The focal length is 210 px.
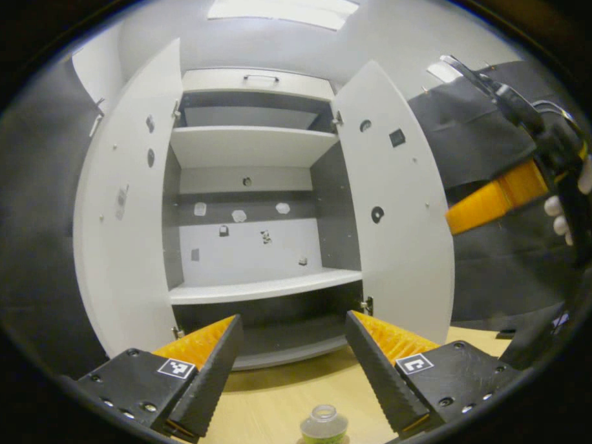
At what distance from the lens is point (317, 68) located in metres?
0.636

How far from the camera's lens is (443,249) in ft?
0.902

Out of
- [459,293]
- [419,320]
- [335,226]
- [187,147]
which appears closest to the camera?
[419,320]

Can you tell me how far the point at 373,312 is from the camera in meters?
0.426

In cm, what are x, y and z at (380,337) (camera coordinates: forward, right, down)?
(9.9, 5.1, 7.8)

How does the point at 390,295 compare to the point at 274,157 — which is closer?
the point at 390,295

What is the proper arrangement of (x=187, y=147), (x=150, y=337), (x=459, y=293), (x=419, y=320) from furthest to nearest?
(x=459, y=293)
(x=187, y=147)
(x=419, y=320)
(x=150, y=337)

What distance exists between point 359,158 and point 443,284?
37.0cm

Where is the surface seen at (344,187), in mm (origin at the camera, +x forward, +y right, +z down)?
(551, 134, -107)

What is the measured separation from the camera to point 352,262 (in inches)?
20.99

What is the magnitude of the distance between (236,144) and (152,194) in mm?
311

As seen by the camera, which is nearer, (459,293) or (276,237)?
(276,237)

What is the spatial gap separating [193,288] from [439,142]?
1.290 meters

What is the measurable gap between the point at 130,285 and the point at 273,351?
374 millimetres

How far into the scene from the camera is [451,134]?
29.85 inches

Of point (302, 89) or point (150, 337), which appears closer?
point (150, 337)

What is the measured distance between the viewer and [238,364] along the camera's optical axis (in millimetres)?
334

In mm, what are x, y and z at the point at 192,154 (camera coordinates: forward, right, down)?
(530, -304, -227)

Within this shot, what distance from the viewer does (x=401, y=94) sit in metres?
0.319

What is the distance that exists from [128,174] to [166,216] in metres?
0.239

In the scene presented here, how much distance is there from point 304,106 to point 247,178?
337 mm

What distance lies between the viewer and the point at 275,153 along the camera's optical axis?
2.024ft

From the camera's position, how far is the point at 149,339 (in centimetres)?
18.3
